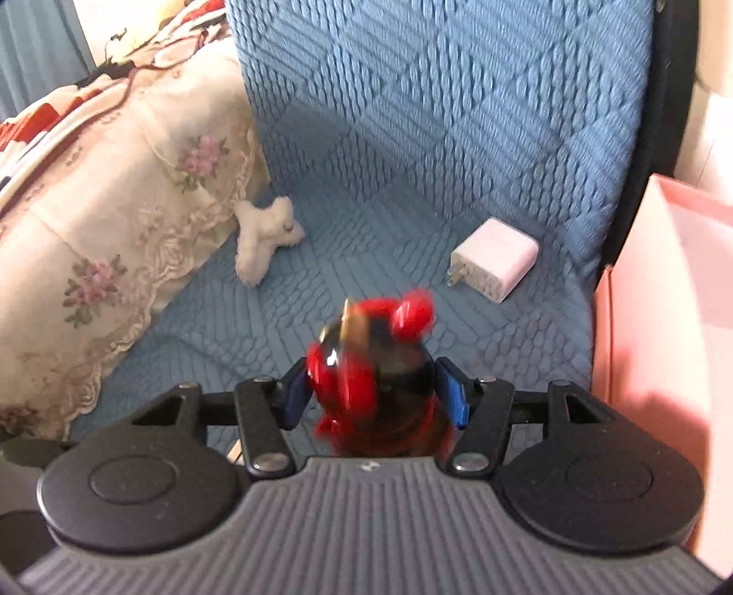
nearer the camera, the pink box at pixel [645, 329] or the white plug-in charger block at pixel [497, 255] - the pink box
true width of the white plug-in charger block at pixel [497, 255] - 5 cm
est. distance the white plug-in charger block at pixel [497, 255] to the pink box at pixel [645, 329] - 13 cm
